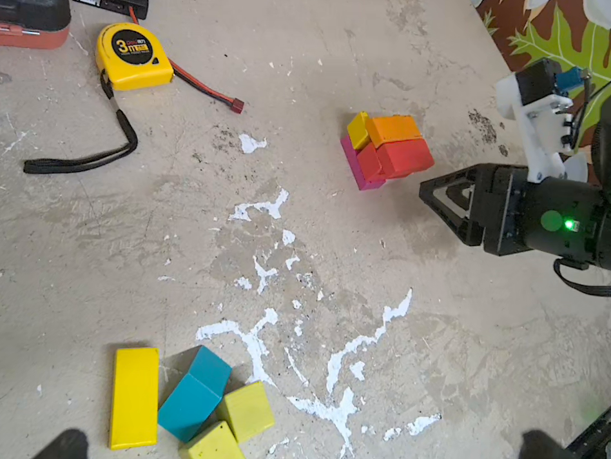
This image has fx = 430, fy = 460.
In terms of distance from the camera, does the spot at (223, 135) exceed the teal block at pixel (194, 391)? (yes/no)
yes

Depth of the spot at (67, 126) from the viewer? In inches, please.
around 13.9in

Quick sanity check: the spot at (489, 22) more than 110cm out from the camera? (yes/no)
no

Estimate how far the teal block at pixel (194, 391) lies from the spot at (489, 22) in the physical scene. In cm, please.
around 86.0cm

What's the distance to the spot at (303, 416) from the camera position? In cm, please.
around 35.6cm

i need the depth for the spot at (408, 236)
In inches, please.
around 19.1in

